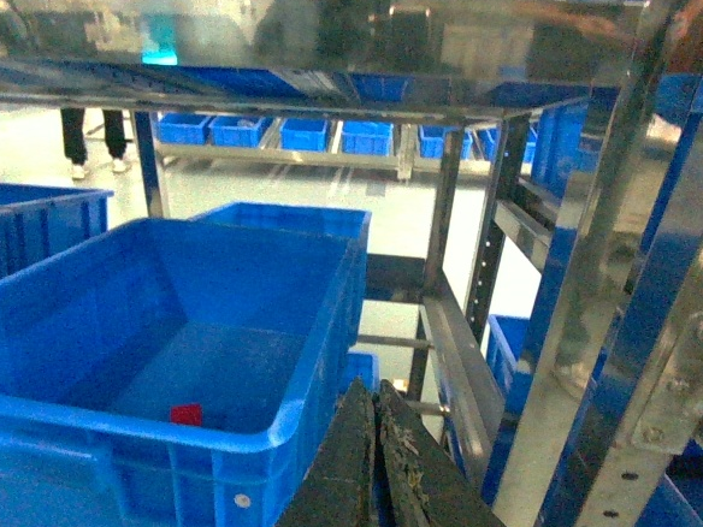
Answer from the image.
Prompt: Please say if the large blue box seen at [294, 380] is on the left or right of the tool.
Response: Left.

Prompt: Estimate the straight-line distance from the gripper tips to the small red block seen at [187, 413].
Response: 17.7 in.

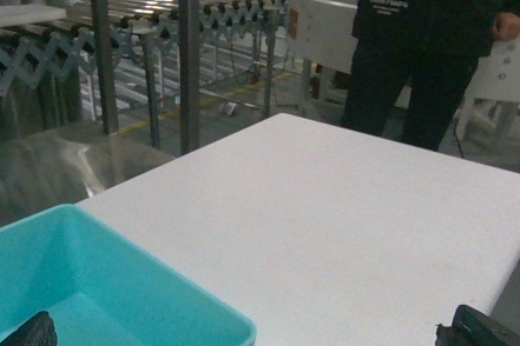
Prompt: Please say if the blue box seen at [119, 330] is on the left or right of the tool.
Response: Left.

